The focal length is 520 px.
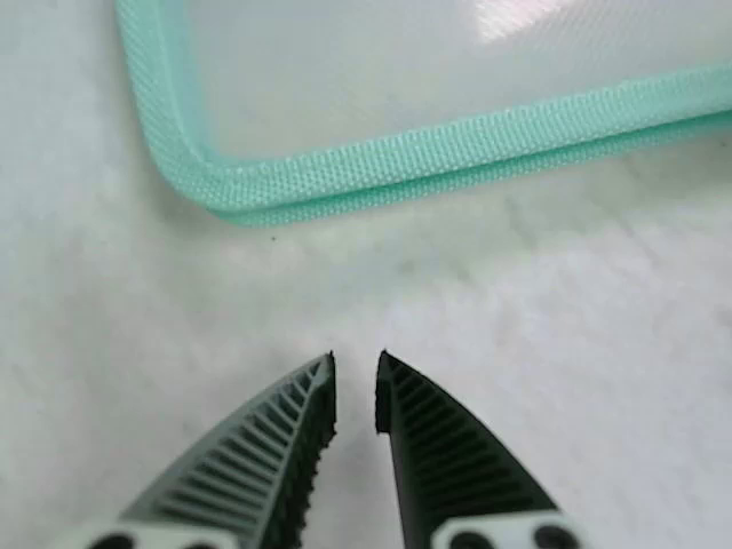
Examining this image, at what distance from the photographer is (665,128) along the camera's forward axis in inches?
6.60

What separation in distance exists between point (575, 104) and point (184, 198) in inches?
5.23

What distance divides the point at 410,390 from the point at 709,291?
0.380ft

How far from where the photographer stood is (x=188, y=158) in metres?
0.173

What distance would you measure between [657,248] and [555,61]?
0.072 metres

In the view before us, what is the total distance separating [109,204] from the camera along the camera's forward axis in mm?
187

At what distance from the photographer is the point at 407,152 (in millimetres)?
161

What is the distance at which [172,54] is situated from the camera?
18.5 cm

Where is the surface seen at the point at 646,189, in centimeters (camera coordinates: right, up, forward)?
(9.5, 2.8, 17.6)

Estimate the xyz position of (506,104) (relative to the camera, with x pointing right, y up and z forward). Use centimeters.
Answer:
(4.7, 5.7, 17.7)

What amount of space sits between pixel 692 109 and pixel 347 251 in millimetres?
115

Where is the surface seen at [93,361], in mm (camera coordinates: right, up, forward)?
(-94, -31, 178)

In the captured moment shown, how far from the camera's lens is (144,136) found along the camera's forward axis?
18.8 cm

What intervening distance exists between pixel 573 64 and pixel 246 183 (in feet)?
0.383

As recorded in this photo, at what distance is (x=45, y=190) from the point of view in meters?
0.190

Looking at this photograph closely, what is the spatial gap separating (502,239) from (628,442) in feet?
0.251

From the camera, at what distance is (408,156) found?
16.1 centimetres

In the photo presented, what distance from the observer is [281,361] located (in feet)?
0.567
